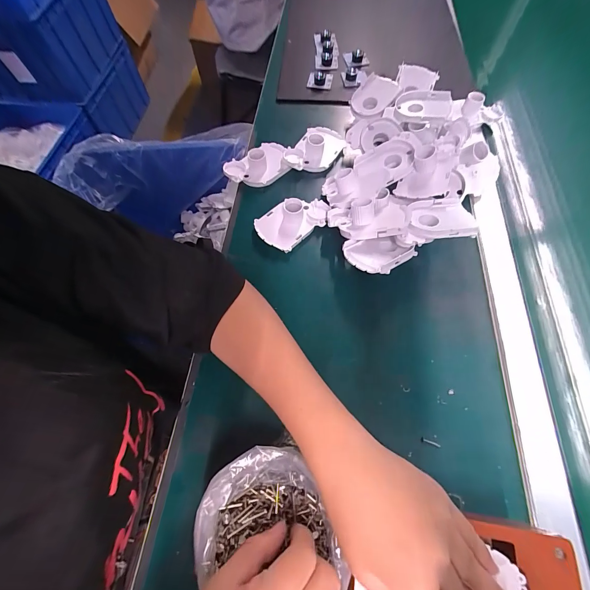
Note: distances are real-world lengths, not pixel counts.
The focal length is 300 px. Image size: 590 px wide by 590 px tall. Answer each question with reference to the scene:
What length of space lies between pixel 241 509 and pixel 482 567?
0.165 m

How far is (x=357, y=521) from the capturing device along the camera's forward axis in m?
0.179

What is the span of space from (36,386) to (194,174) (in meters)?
0.676

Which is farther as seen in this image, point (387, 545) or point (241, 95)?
point (241, 95)

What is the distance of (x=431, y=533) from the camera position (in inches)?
6.67

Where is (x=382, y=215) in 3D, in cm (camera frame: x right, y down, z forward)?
(11.0, -10.1, 37.3)

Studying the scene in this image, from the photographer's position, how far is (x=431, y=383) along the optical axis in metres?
0.325

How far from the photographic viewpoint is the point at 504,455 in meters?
0.295

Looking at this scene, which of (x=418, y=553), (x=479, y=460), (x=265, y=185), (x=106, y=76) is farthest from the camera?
(x=106, y=76)

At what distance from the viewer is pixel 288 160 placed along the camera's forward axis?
1.488 ft

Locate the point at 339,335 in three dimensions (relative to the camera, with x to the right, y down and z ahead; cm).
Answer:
(5.2, 4.8, 35.1)

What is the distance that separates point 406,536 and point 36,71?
1587 millimetres

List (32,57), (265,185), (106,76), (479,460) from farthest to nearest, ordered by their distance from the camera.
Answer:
(106,76) → (32,57) → (265,185) → (479,460)

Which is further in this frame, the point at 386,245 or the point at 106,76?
the point at 106,76

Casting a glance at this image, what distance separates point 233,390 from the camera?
325 mm

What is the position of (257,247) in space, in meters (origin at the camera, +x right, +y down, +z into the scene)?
(-0.051, -0.065, 0.405)

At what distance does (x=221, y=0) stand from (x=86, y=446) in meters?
1.170

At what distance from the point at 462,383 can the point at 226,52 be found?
48.94 inches

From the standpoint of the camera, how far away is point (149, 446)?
0.797 feet

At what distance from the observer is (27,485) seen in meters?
0.166

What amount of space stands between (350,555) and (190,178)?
30.96 inches

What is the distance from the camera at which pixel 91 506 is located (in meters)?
0.185

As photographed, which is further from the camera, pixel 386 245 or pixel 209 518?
pixel 386 245
